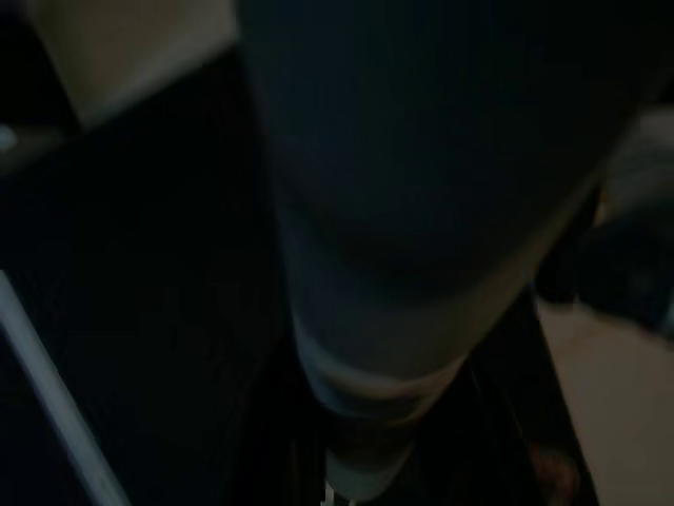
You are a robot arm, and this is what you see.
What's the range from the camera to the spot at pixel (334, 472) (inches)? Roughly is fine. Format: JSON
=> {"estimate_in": 4}
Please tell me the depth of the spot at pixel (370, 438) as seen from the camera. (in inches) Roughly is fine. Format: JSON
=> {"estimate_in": 3}
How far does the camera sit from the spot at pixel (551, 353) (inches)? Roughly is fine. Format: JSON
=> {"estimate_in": 22}
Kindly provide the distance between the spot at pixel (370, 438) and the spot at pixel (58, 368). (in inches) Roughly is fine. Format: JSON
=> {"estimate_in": 36}
